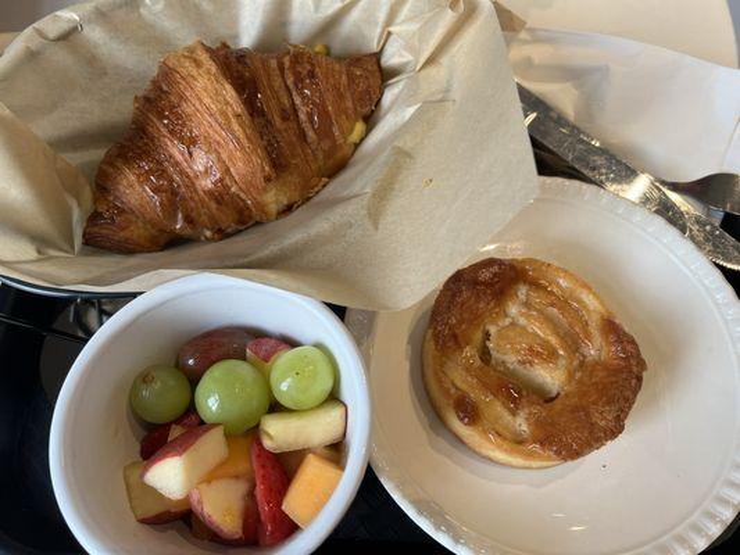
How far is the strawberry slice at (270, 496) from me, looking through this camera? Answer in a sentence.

The distance from the camera to the strawberry slice at (270, 496) is 15 inches.

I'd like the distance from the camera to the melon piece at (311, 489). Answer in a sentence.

The melon piece at (311, 489) has a depth from the camera of 15 inches.

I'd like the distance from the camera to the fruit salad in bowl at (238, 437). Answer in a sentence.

The camera sees the fruit salad in bowl at (238, 437) at a depth of 16 inches.

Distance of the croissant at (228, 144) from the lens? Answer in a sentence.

The croissant at (228, 144) has a depth from the camera of 17 inches.

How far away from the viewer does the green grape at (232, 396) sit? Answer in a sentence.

The green grape at (232, 396) appears at a camera distance of 16 inches.

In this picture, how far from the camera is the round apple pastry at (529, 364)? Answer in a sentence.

The round apple pastry at (529, 364) sits 18 inches from the camera.

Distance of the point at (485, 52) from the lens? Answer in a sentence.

The point at (485, 52) is at a depth of 18 inches.

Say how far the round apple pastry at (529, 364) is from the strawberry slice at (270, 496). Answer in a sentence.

Between the round apple pastry at (529, 364) and the strawberry slice at (270, 496), the distance is 5 inches.

